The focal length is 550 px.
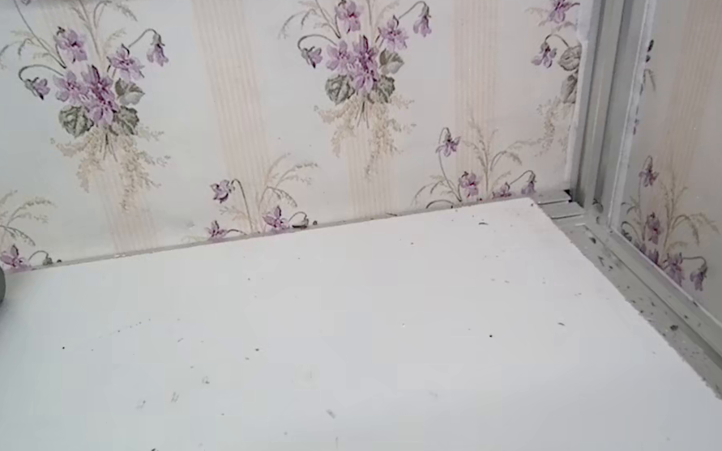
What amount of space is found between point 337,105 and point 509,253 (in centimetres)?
19.0

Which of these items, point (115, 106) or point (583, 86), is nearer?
point (115, 106)

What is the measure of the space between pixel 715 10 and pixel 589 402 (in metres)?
0.285

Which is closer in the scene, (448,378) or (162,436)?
(162,436)

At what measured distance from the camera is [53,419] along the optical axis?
0.307 m

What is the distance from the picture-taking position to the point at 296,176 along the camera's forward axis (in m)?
0.507

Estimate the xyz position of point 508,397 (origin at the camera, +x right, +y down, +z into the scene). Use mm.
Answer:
(85, 93, 305)

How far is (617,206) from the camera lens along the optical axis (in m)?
0.520

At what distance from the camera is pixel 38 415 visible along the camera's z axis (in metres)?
0.309

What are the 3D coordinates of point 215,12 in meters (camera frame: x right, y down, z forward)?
(-0.113, -0.154, 0.447)

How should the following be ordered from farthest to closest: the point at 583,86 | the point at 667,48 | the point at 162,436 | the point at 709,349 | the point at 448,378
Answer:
the point at 583,86
the point at 667,48
the point at 709,349
the point at 448,378
the point at 162,436

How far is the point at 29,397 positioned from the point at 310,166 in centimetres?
28.0

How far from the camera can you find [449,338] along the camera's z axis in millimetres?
350

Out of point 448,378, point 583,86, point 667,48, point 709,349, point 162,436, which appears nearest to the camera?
point 162,436

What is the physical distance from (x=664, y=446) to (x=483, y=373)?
0.328ft

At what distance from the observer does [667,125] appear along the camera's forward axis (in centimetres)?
45.2

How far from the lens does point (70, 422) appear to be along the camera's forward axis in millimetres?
303

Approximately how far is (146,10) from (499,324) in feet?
1.131

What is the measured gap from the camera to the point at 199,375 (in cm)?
33.2

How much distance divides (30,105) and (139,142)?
0.084 metres

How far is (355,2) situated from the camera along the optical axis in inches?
18.08

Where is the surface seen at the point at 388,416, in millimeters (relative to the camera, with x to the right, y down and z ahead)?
(16, 100, 296)
